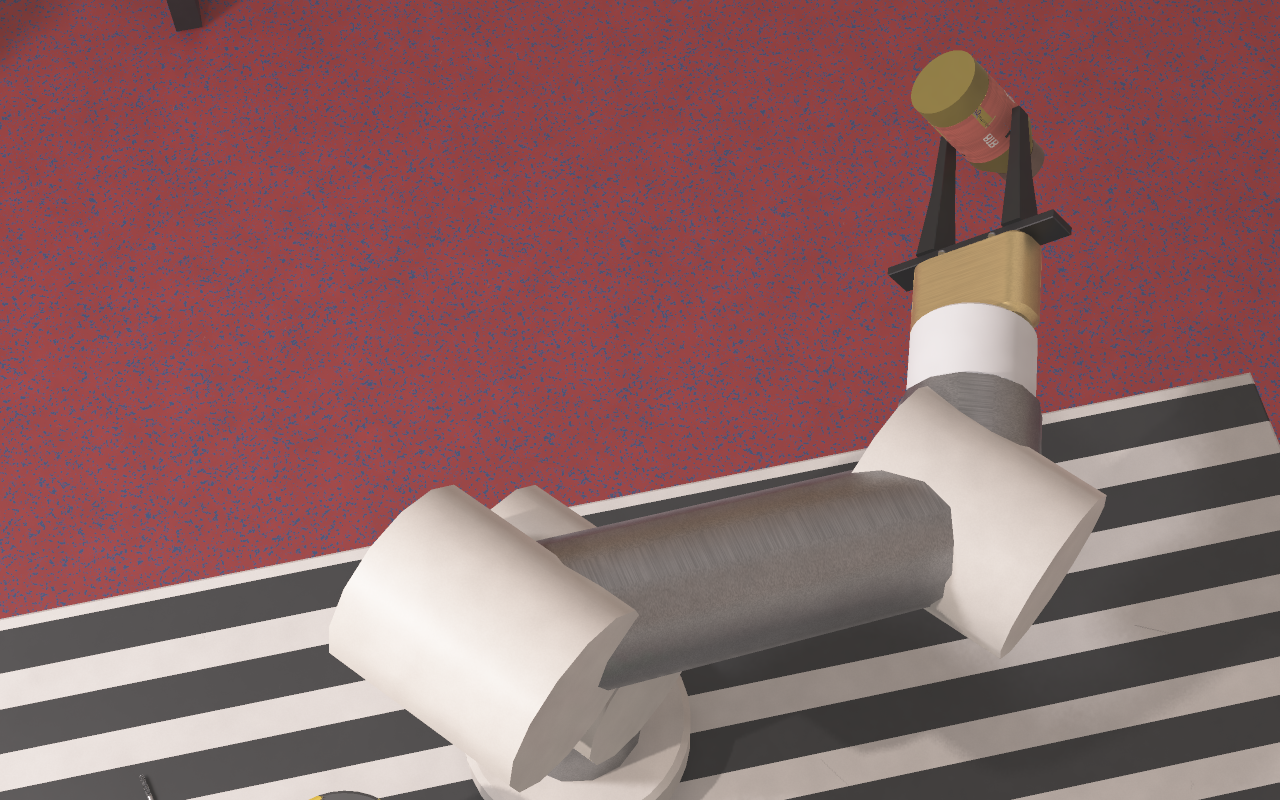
- Who's closer to the camera, the surface at column 64, row 318 or the bottle at column 970, row 111?
A. the bottle at column 970, row 111
B. the surface at column 64, row 318
- A.
- Depth estimate for the surface at column 1053, row 604, please.
A. 0.38 m
B. 1.34 m
C. 0.20 m
D. 0.71 m
- B.
- the surface at column 657, row 704 further than 0.8 m from cam
A. Yes
B. No
- A.
- Please report the distance between the lens and the surface at column 553, row 478.
A. 4.47 m
B. 2.33 m
C. 1.21 m
- B.
- I want to know how far the surface at column 1146, row 227 is from the camera.
A. 4.73 m
B. 2.48 m
- B.
